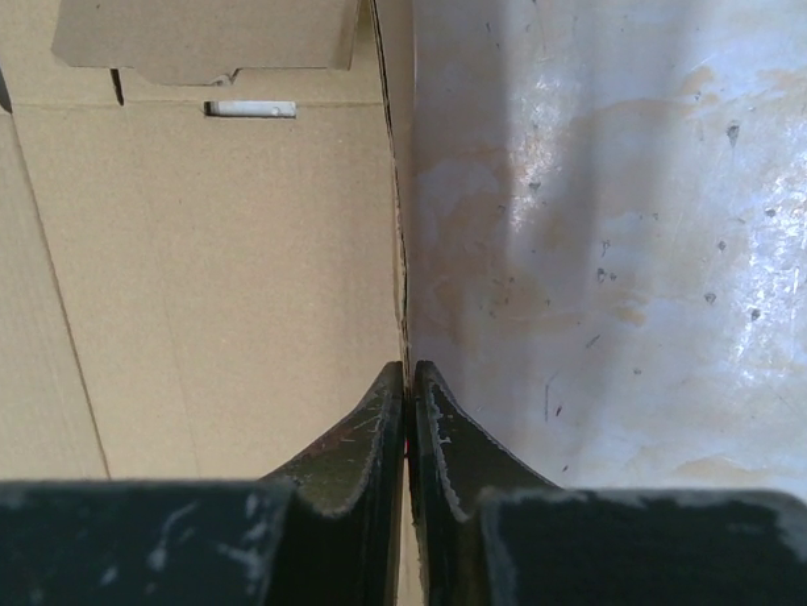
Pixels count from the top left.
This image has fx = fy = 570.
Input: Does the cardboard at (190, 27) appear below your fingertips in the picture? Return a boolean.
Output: False
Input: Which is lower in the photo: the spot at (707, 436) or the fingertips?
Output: The spot at (707, 436)
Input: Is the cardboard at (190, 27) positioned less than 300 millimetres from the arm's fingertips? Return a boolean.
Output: True
